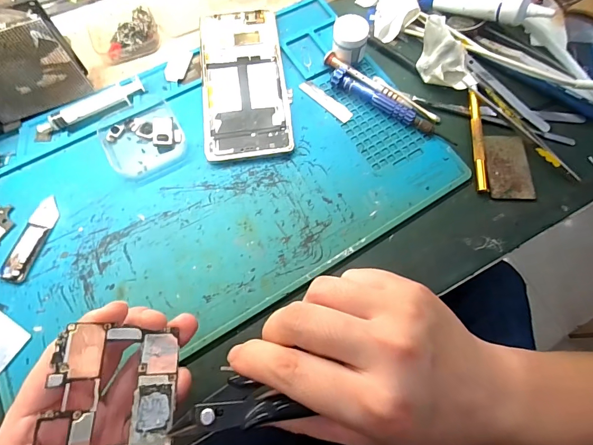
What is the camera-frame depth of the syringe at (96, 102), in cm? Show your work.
Edges: (37, 132), (143, 84)
Actual size across the view ≈ 10.3 cm
Size in pixels = √((143 − 37)² + (132 − 84)²) = 116 px
Focal length ≈ 370 px
Distance from the camera = focal length × actual size / size in pixels = 370 × 10.3 / 116 = 32.9 cm
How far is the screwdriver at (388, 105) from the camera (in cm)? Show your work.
Edges: (331, 73), (431, 133)
Actual size across the view ≈ 10.6 cm
Size in pixels = √((431 − 331)² + (133 − 73)²) = 117 px
Distance from the camera = focal length × actual size / size in pixels = 370 × 10.6 / 117 = 33.5 cm
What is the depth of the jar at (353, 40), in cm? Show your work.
Edges: (350, 13), (350, 66)
Actual size across the view ≈ 4.9 cm
Size in pixels = 66 − 13 = 53 px
Distance from the camera = focal length × actual size / size in pixels = 370 × 4.9 / 53 = 34.2 cm
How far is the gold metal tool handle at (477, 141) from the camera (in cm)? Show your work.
Edges: (472, 89), (482, 194)
Actual size across the view ≈ 9.1 cm
Size in pixels = √((482 − 472)² + (194 − 89)²) = 105 px
Distance from the camera = focal length × actual size / size in pixels = 370 × 9.1 / 105 = 32.1 cm
